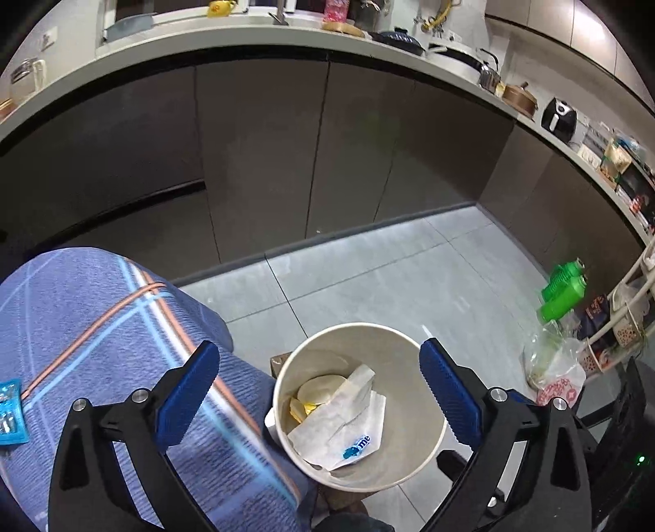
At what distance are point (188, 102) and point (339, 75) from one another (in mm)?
393

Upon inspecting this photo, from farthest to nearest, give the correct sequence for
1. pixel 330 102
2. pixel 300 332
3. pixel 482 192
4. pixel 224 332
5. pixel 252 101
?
pixel 482 192
pixel 300 332
pixel 330 102
pixel 252 101
pixel 224 332

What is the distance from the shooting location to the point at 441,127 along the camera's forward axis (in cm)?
82.5

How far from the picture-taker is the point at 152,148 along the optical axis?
43.8 cm

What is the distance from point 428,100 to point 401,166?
0.30 m

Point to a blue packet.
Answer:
(9, 408)

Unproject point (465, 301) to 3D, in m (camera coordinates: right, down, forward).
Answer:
(0.628, 0.113, 0.971)

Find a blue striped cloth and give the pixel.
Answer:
(102, 327)

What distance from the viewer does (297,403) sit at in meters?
0.36

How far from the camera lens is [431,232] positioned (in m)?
1.24

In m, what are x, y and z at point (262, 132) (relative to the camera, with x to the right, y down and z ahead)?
(-0.154, -0.372, 0.568)

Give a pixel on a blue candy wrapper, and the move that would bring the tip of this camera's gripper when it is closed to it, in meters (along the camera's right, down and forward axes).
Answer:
(355, 442), offset (0.052, 0.220, 0.189)

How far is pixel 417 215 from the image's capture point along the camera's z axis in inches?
49.24

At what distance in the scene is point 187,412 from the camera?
7.3 cm

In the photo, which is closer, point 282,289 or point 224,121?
point 224,121

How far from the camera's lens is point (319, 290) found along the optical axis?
915 millimetres

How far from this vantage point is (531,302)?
3.369 ft

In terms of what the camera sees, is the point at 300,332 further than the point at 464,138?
No

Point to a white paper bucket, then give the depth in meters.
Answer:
[413, 462], 0.209 meters

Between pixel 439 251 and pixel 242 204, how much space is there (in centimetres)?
92.7

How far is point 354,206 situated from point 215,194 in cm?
54.6
